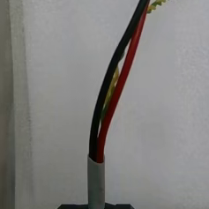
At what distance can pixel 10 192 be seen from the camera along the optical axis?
0.206 metres

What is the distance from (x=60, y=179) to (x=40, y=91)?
0.054 m

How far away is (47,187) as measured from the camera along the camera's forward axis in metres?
0.213

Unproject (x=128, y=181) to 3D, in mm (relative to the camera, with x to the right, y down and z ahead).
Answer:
(13, 42, 207)

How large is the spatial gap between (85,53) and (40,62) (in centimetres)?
2.6

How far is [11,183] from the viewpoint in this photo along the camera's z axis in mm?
206

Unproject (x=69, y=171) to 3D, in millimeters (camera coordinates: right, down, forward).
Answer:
(-20, 38, 209)

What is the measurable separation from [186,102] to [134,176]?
5.2 cm

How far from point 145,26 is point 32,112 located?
0.080 meters

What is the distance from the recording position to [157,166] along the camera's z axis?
0.666ft

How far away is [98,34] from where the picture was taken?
7.15 inches

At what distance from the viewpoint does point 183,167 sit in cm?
20.1

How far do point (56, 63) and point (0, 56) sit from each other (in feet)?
0.099

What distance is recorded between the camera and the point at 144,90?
0.621 feet

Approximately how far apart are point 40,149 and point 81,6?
0.086 meters

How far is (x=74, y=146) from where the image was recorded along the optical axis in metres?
0.204

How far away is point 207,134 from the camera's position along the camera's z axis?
7.64 inches

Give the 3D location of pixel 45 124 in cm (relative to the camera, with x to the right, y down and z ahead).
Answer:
(-3.4, 1.1, 20.2)
